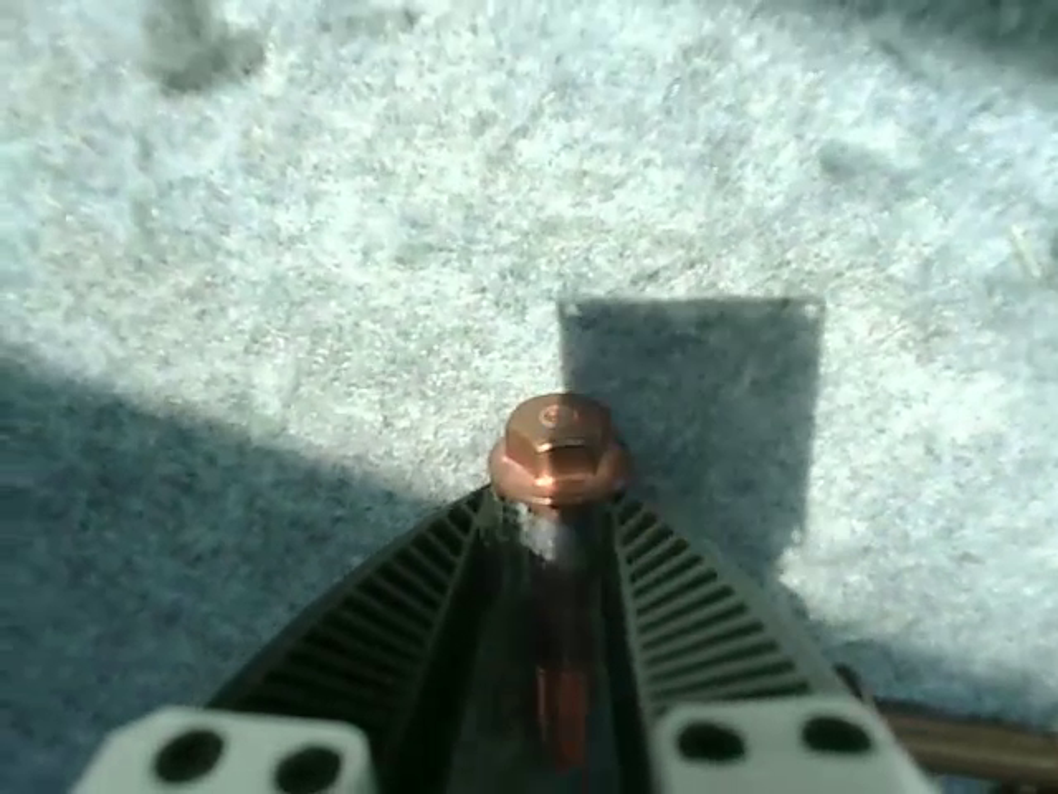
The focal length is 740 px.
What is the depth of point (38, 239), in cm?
10.2
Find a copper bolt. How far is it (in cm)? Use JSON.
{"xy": [559, 455], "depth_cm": 10.2}
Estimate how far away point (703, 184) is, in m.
0.096
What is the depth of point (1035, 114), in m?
0.091
